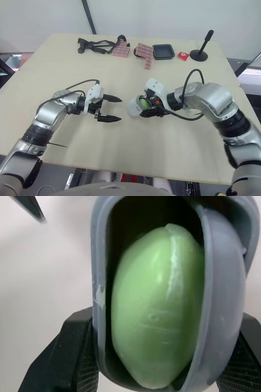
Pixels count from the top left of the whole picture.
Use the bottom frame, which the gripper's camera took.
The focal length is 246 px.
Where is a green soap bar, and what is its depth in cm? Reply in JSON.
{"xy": [157, 313], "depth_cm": 5.6}
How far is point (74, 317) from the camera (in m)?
0.071
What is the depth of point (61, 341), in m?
0.064
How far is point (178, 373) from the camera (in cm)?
6.7
